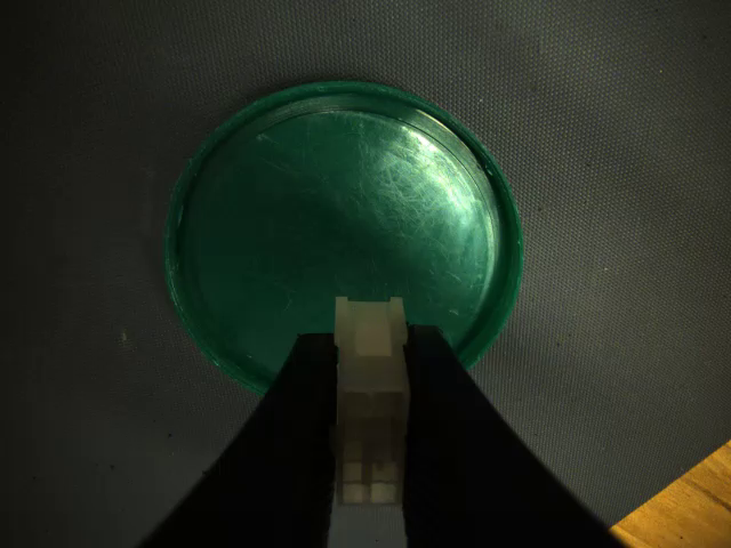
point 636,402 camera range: 19.6 centimetres.
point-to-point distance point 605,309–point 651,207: 2.9 centimetres.
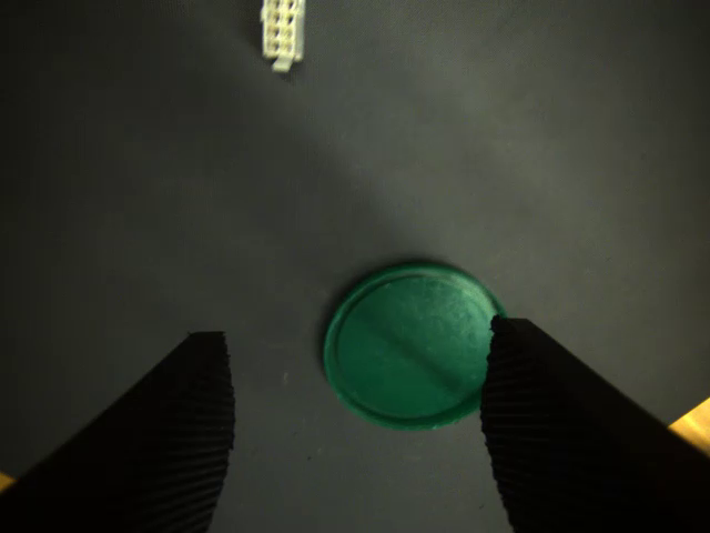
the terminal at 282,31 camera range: 21.8 centimetres.
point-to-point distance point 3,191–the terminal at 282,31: 11.7 centimetres.
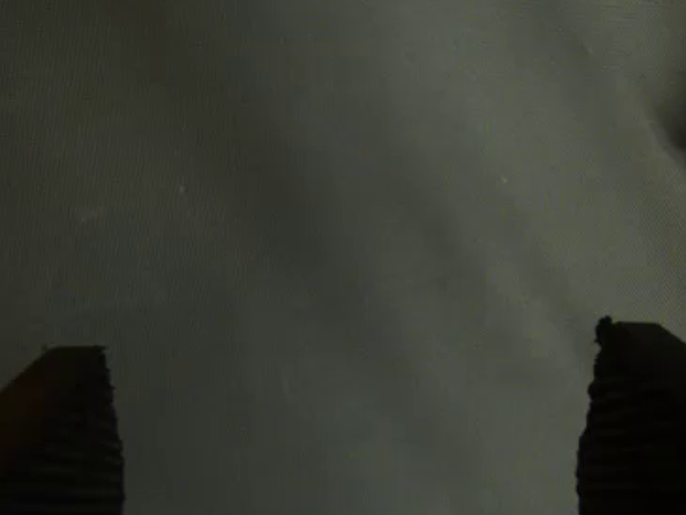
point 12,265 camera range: 26.5 centimetres.
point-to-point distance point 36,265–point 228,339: 4.7 centimetres.
